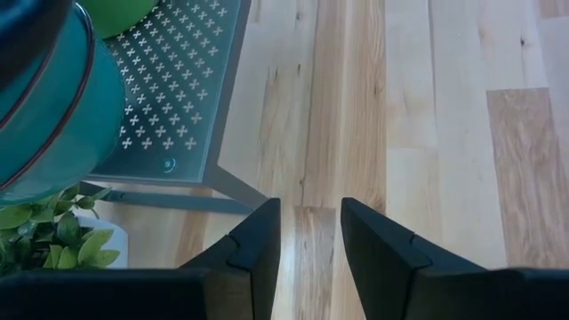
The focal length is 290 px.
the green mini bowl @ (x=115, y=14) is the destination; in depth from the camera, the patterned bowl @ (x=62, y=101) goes farther
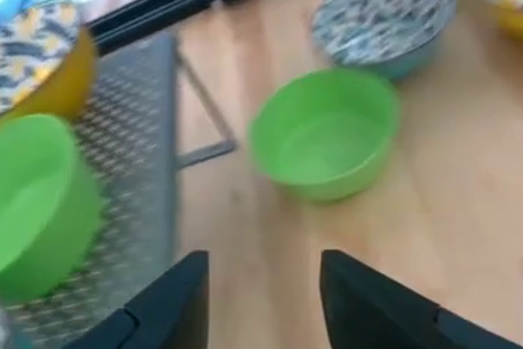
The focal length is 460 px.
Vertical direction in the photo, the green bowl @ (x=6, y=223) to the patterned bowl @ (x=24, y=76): up.
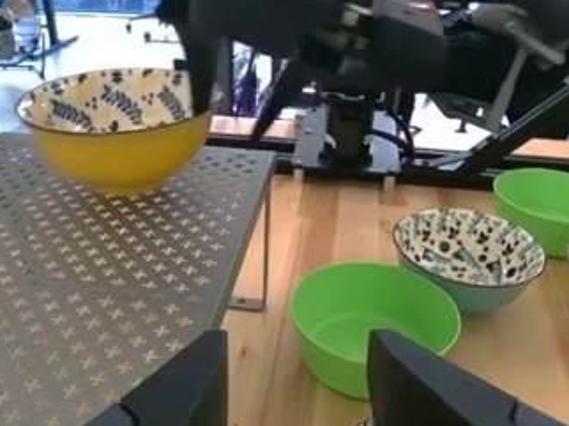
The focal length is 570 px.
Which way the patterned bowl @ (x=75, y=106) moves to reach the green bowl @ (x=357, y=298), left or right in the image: right.
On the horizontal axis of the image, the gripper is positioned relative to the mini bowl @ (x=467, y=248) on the left.
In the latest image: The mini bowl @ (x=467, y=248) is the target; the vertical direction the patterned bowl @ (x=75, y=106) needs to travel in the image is down.
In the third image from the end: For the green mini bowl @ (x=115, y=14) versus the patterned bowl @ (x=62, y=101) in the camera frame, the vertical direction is up.
